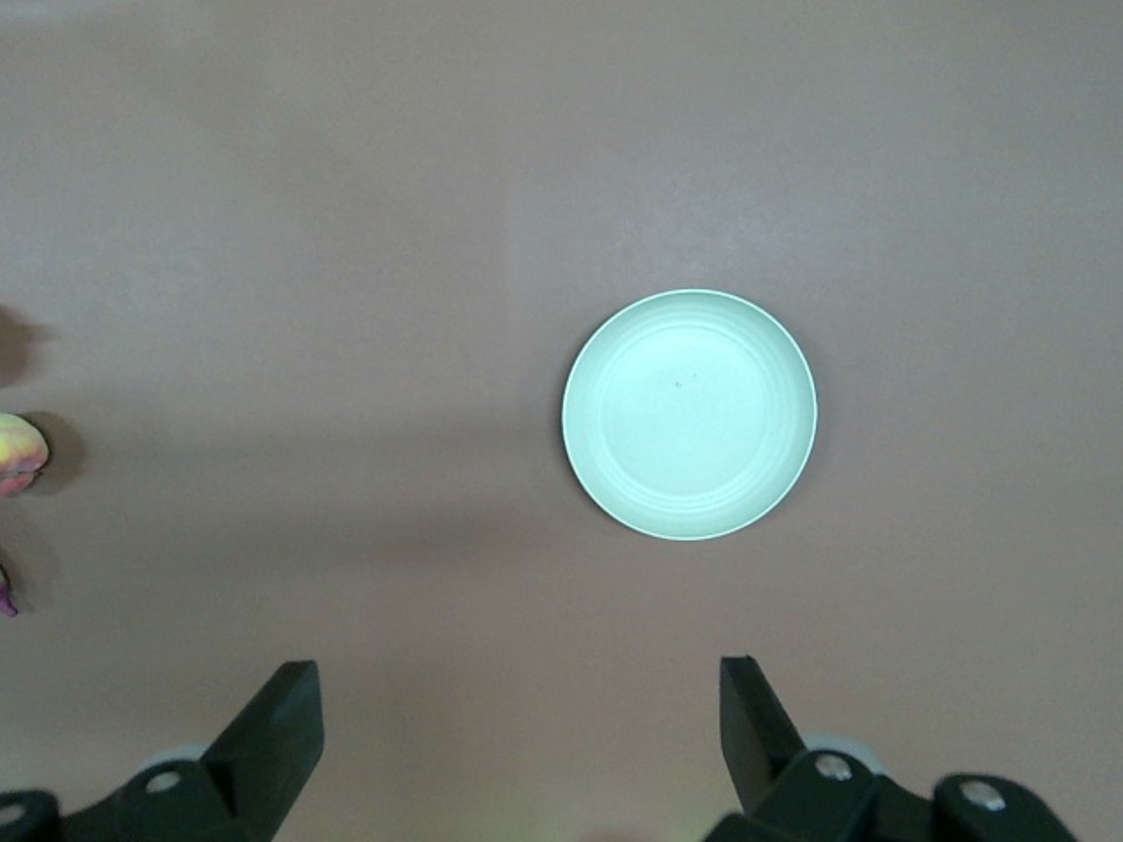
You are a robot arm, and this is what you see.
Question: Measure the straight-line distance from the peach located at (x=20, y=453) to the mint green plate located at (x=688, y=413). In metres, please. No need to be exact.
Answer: 0.60 metres

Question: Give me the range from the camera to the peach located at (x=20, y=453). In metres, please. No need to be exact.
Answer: 0.60 metres

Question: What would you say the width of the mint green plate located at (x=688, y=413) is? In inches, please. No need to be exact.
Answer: 9 inches

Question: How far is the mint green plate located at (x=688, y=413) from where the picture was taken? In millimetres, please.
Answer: 612 millimetres

